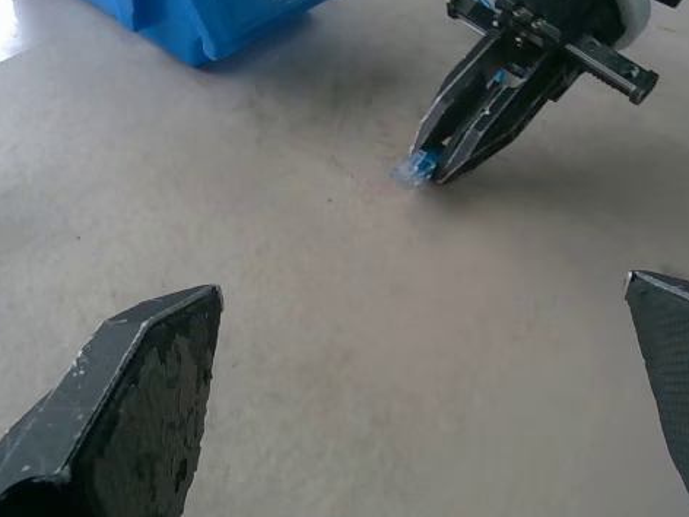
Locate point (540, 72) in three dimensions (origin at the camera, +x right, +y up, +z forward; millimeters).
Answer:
(81, 77, 236)

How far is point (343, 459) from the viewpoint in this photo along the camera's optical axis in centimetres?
17.5

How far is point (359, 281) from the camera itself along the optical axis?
8.52 inches

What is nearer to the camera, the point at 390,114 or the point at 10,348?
the point at 10,348

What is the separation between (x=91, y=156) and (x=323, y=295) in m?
0.11

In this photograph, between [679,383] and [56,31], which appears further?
[56,31]

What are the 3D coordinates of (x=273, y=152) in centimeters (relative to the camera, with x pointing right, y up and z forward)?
(-3.0, 4.5, 25.0)

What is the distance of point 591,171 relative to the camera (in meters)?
0.28

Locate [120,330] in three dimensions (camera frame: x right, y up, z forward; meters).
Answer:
(-0.029, -0.009, 0.076)

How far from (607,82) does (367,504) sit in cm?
18.4

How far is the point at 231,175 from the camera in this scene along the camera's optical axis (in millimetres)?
238

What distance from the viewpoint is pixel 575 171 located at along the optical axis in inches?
10.92

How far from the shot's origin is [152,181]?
22.9 cm

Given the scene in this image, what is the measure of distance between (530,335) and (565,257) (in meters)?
0.05

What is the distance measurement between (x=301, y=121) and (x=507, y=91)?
0.301ft

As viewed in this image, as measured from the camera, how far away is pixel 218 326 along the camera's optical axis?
4.01 inches

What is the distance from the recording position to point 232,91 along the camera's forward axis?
271mm

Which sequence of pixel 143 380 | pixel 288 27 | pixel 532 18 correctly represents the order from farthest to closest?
pixel 288 27 → pixel 532 18 → pixel 143 380

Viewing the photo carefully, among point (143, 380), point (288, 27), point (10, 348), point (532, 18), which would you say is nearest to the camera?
point (143, 380)

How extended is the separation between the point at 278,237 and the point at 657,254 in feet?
0.55

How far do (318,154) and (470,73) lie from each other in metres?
0.07

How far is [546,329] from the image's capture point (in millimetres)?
217

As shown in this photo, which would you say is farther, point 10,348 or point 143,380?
point 10,348
